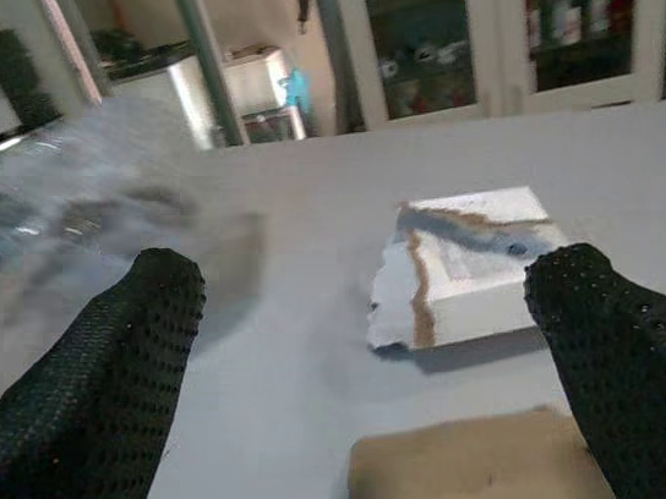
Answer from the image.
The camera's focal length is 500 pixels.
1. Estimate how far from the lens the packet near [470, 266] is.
8.6 in
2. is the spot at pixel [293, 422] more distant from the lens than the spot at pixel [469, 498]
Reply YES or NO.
YES
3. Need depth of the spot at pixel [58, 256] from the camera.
9.3 in
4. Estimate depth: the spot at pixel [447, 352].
9.2 in
